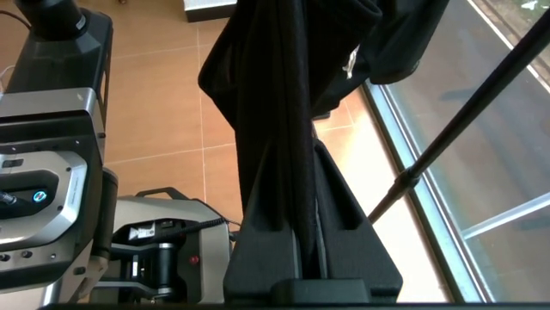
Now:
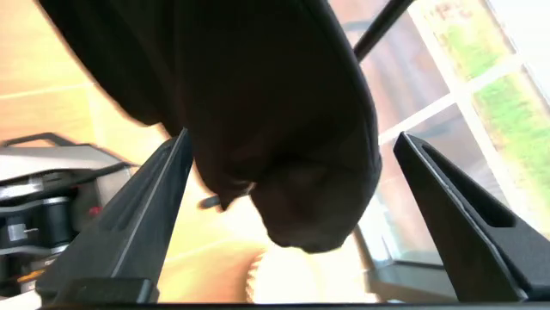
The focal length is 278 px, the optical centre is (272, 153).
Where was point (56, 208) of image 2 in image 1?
[166, 253]
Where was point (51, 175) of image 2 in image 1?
[168, 223]
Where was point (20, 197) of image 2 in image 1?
[144, 239]
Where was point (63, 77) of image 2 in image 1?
[186, 144]
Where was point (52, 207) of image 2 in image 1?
[164, 252]
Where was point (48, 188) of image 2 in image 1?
[164, 233]
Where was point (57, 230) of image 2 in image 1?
[164, 272]
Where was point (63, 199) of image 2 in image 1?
[172, 245]
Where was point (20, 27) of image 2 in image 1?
[165, 107]
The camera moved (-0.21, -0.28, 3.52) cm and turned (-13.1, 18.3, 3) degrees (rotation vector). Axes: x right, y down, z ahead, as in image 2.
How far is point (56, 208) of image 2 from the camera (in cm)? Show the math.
Match in image 1: (166, 253)
Lens distortion: small
Without the rotation = (166, 253) rotated by (13.1, -18.3, -3) degrees = (62, 206)
Disparity in x = 62 - 56 = 6 px, too small to triangulate
Estimated depth: about 81.3 cm
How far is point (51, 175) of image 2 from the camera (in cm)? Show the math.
Match in image 1: (168, 223)
Lens distortion: small
Without the rotation = (168, 223) rotated by (13.1, -18.3, -3) degrees = (58, 173)
Disparity in x = 58 - 51 = 7 px, too small to triangulate
Estimated depth: about 83.2 cm
